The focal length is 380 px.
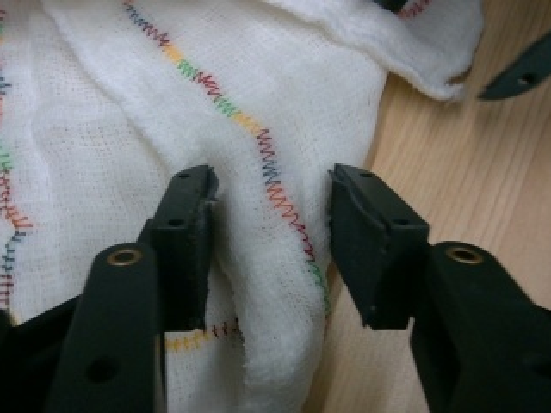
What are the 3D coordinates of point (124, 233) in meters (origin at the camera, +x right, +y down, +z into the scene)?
(-0.040, 0.007, 0.097)

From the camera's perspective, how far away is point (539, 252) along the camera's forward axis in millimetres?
116

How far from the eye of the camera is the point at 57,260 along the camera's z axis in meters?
0.094

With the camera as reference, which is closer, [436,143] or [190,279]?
[190,279]

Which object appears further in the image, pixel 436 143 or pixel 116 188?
pixel 436 143

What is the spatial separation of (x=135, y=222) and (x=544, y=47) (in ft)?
0.383

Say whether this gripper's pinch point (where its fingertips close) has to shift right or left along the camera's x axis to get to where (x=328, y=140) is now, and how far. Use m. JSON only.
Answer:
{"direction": "right", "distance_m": 0.018}

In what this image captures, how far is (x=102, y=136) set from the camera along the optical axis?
0.348 ft

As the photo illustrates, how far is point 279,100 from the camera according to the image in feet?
0.344

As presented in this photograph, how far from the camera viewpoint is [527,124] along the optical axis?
5.26 inches

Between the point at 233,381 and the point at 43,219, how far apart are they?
6.8cm

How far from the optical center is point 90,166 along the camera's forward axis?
10.2cm

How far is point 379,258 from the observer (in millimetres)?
71

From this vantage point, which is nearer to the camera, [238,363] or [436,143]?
[238,363]

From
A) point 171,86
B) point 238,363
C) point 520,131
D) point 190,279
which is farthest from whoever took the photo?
point 520,131

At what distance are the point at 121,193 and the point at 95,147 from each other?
18mm

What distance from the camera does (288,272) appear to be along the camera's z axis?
0.083 metres

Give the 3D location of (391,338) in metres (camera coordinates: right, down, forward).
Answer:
(0.031, 0.036, 0.103)

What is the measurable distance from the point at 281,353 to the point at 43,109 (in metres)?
0.104

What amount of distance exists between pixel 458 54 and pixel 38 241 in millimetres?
149

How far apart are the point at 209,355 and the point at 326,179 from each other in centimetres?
5.2

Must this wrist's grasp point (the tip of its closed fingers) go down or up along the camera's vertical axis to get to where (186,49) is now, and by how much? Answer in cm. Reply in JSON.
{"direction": "up", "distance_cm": 4.6}

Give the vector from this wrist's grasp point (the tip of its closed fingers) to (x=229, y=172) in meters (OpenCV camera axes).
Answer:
(-0.008, -0.004, -0.013)

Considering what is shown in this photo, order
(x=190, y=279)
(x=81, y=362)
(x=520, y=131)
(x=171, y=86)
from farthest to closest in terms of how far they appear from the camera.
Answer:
(x=520, y=131) → (x=171, y=86) → (x=190, y=279) → (x=81, y=362)

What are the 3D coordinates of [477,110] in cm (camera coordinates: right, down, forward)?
(6.9, -3.3, 13.4)

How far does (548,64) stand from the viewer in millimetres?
103

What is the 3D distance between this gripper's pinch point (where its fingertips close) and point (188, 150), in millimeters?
24
